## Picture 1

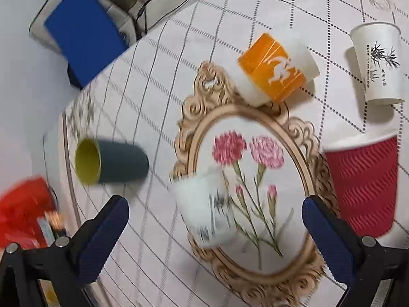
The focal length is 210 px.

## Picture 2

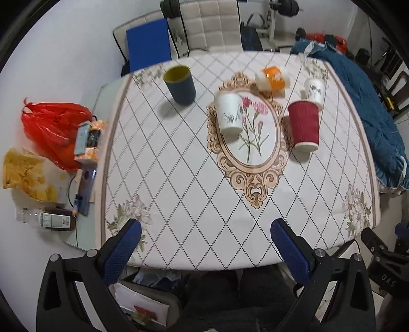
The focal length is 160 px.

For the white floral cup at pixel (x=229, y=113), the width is 6.0cm.
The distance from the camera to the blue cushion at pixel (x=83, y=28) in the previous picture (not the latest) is 70.2cm.
